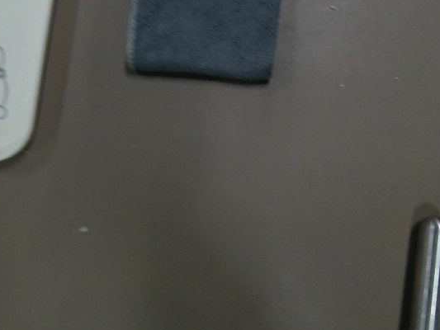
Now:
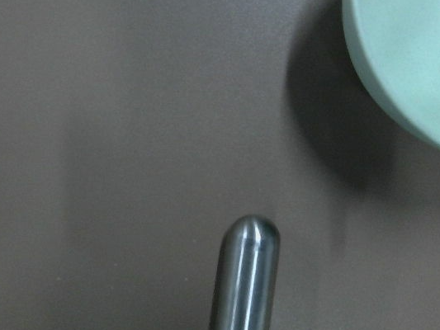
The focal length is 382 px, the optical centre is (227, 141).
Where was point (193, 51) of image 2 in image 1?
[389, 117]
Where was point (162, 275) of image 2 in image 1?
[373, 252]
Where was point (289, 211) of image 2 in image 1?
out of view
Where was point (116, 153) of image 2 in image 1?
[345, 179]
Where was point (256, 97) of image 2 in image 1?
[428, 144]
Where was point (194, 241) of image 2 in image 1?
[392, 231]
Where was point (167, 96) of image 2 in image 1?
[374, 145]
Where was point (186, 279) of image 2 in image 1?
[388, 254]
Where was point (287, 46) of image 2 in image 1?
out of view
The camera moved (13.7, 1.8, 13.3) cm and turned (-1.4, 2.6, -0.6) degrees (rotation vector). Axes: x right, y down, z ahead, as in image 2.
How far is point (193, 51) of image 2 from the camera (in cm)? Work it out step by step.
Match in image 1: (389, 117)
Lens distortion: small
Without the rotation = (389, 117) rotated by (1.4, -2.6, 0.6) degrees = (369, 110)
Parallax in x = 369 - 193 = 176 px
Pixels from centre = 369 - 227 = 142 px
Depth = (focal length × move right - pixels from centre × move ahead) / parallax = (382 × 13.7 - 142 × 13.3) / 176 = (5233.4 - 1888.6) / 176 = 3344.8 / 176 = 19.0 cm
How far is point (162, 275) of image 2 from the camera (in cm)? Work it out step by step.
Match in image 1: (373, 252)
Lens distortion: small
Without the rotation = (373, 252) rotated by (1.4, -2.6, 0.6) degrees = (351, 242)
Parallax in x = 351 - 162 = 189 px
Pixels from centre = 351 - 227 = 124 px
Depth = (focal length × move right - pixels from centre × move ahead) / parallax = (382 × 13.7 - 124 × 13.3) / 189 = (5233.4 - 1649.2) / 189 = 3584.2 / 189 = 19.0 cm
